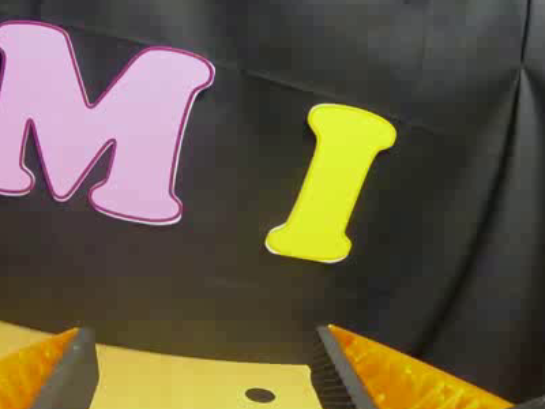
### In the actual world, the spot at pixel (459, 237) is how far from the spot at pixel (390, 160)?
about 10.4in

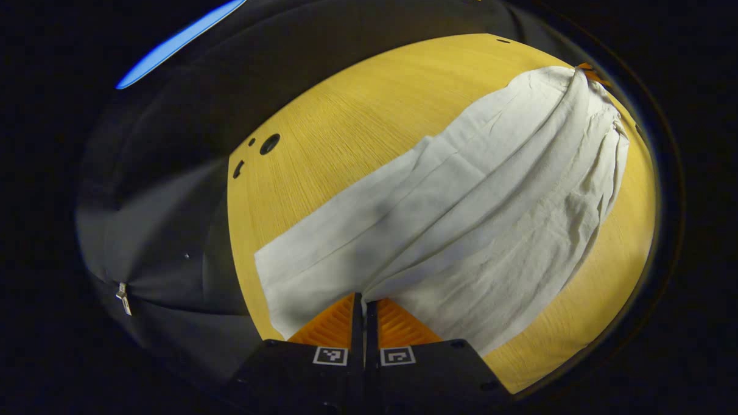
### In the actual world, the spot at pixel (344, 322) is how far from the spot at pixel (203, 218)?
about 21.6in

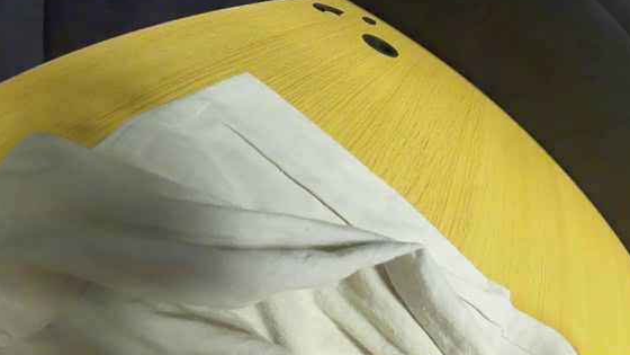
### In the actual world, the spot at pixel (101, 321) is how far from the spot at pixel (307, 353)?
about 3.4in

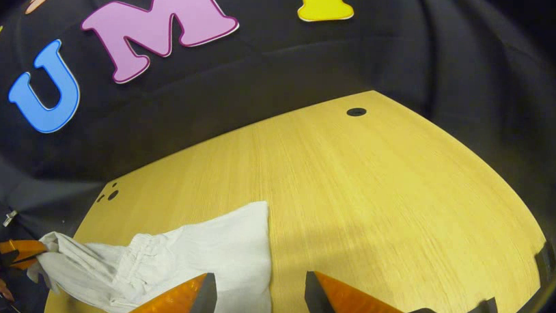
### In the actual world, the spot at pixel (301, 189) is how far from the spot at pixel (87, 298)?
about 18.0in

